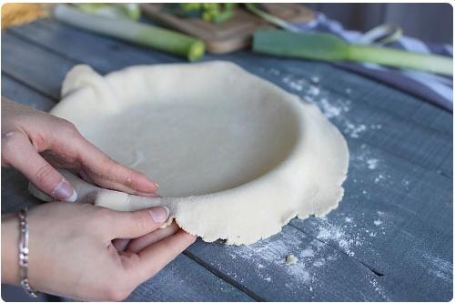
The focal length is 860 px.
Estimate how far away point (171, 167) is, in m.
0.929
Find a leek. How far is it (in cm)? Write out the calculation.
Location: (133, 32)
Opposite edges: (53, 12), (204, 50)
Size in the image = √((204 - 53)² + (50 - 12)²) = 156 px
Physical size ≈ 21.9 cm
Depth = focal length · physical size / size in the image = 860 · 21.9 / 156 = 120.7 cm
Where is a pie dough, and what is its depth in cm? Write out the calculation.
Location: (210, 146)
Opposite edges: (60, 102), (341, 184)
Size in the image = √((341 - 60)² + (184 - 102)²) = 293 px
Physical size ≈ 32.8 cm
Depth = focal length · physical size / size in the image = 860 · 32.8 / 293 = 96.3 cm
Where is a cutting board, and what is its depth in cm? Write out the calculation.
Location: (230, 27)
Opposite edges: (146, 16), (314, 16)
Size in the image = 314 - 146 = 168 px
Physical size ≈ 24.0 cm
Depth = focal length · physical size / size in the image = 860 · 24.0 / 168 = 122.9 cm
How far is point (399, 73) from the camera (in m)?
1.146
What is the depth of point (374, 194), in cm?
92.2
